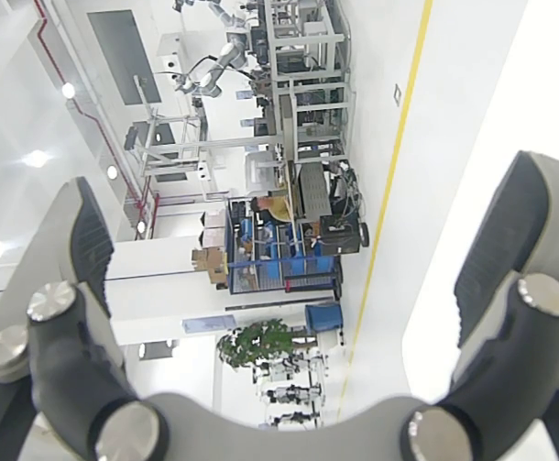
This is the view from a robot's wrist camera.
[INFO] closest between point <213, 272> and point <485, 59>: Point <485, 59>
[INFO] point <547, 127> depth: 0.31 metres
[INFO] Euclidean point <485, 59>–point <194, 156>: 4.14 metres
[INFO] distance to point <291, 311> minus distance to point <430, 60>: 4.20 metres
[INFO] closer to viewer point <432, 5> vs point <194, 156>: Point <432, 5>
